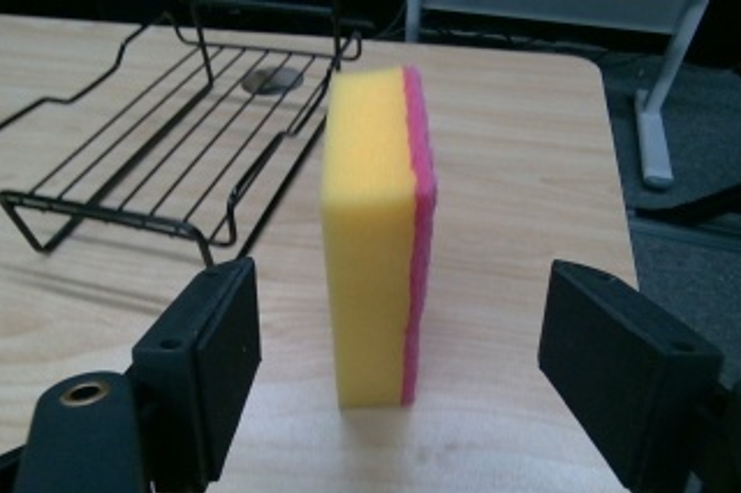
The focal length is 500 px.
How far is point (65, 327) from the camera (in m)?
0.236
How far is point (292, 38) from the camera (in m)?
0.449
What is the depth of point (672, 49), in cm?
138.5
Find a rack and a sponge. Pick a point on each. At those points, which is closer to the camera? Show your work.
Rack: at (172, 156), depth ≈ 33.0 cm
Sponge: at (380, 181), depth ≈ 12.7 cm
Compare the depths: 12.7 < 33.0
Closer: sponge
